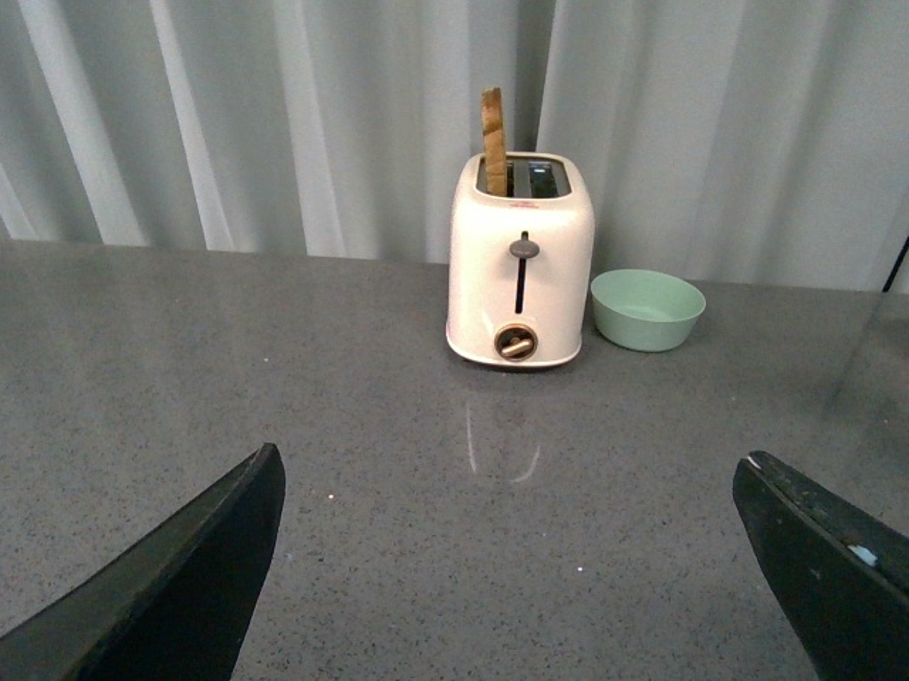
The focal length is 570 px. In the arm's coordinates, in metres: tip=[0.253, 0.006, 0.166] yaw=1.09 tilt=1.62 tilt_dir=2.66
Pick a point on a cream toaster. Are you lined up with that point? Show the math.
Cream toaster: pixel (521, 244)
Where the gripper would land if lowered straight down: below the picture
Offset right in the picture ~ 0.051 m
Offset up in the picture ~ 0.366 m
Picture right, in the arm's axes = (cos(yaw), sin(yaw)) = (cos(1.09), sin(1.09)) = (0.462, 0.887)
Picture up, in the arm's axes = (-sin(yaw), cos(yaw)) = (-0.887, 0.462)
Move = offset right * picture right + offset up * picture up = 0.051 * (0.462, 0.887) + 0.366 * (-0.887, 0.462) = (-0.301, 0.214) m
Goal = tip + move = (0.253, 0.006) + (-0.301, 0.214) = (-0.048, 0.220) m
Distance to move = sqrt((-0.301)**2 + 0.214**2) = 0.369 m
Lined up (within 0.02 m)? 0.369 >= 0.02, so no
